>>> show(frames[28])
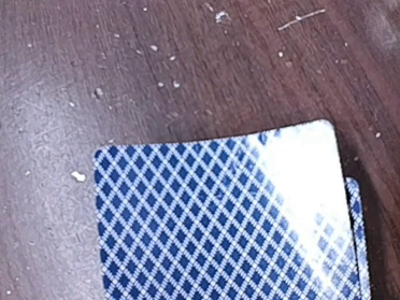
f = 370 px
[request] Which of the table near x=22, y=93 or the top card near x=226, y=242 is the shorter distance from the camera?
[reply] top card
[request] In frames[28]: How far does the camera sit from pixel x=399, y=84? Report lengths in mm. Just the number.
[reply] 104
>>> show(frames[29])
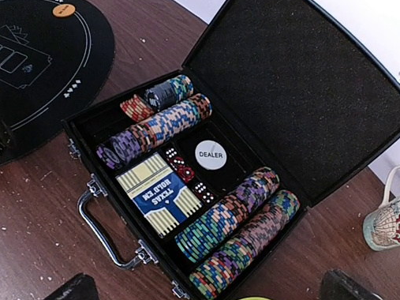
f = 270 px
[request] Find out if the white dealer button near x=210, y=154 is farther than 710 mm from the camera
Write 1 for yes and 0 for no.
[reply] 0
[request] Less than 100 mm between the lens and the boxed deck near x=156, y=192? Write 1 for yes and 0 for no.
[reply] 0
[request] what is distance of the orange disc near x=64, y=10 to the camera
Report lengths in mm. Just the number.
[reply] 459
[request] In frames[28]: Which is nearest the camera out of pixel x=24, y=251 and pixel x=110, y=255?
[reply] pixel x=110, y=255
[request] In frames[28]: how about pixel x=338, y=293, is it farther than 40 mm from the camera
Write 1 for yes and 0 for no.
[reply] 1
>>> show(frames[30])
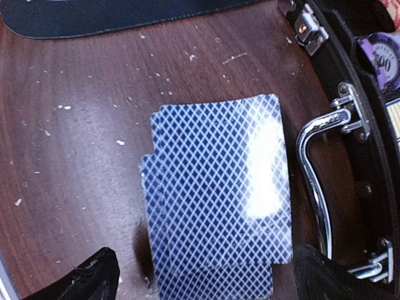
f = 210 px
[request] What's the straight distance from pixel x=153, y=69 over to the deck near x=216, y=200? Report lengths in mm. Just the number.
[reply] 89
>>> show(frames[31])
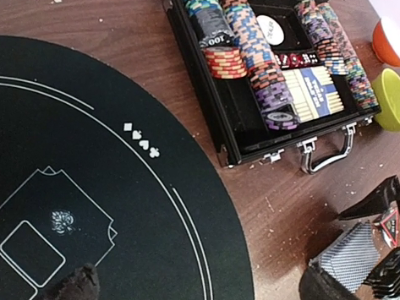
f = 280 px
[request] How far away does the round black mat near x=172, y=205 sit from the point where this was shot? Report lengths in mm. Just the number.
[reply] 242
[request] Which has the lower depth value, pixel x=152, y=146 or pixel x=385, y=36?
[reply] pixel x=152, y=146
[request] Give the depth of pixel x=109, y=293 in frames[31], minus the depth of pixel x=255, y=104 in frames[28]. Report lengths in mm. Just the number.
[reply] 92
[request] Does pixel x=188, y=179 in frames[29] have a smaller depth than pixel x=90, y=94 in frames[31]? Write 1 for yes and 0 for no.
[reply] 0
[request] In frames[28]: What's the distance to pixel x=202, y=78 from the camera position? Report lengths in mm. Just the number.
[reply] 112
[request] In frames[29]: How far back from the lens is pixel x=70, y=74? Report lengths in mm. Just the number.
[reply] 387
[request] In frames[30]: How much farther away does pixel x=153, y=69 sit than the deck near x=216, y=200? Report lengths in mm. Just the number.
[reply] 30
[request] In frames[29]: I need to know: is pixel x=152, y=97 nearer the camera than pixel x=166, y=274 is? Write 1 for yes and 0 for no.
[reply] 0
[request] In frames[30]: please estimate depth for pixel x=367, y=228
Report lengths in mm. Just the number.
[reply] 106
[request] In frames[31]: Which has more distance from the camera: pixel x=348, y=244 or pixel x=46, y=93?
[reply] pixel x=348, y=244
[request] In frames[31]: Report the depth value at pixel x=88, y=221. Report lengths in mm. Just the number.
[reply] 209
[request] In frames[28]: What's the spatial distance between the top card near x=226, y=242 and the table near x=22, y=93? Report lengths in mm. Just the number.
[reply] 90
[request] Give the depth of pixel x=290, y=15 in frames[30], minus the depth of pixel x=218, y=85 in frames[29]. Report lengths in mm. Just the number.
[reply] -276
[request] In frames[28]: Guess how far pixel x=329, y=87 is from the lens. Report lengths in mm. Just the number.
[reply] 107
